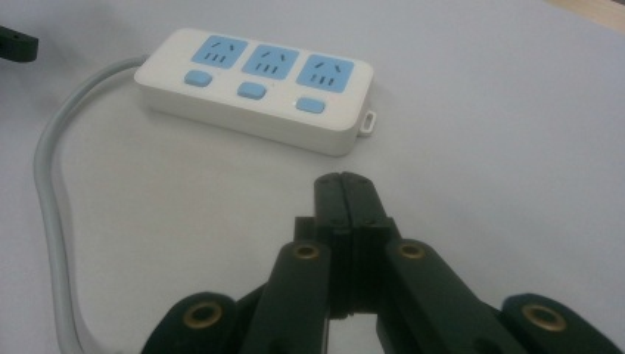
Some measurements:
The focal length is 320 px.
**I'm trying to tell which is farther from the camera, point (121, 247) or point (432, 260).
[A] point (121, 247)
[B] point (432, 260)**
A

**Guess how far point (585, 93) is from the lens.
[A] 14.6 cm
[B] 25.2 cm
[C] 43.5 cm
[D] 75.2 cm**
B

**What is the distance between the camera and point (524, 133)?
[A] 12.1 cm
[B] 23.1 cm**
B

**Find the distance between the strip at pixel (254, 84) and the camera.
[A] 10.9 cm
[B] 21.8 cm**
B

